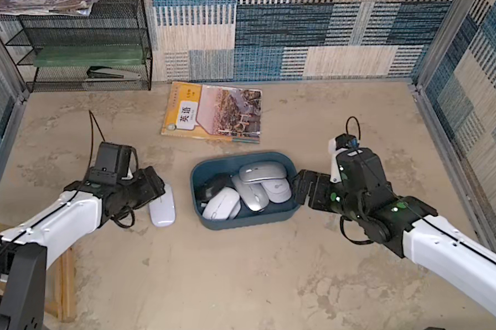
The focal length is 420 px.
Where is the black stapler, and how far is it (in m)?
(94, 72), 1.112 m
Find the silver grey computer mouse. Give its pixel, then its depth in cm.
(256, 172), 98.7 cm
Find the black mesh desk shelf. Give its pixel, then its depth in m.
(56, 26), 1.094 m
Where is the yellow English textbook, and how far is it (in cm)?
(223, 113), 114.5 cm
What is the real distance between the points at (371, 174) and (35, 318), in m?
0.48
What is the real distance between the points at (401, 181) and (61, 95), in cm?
94.6
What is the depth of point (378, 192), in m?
0.65
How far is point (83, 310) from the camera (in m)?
0.84
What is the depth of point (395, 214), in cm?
60.9
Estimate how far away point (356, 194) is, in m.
0.65
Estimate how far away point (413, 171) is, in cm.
103.9
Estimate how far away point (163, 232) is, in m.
0.95
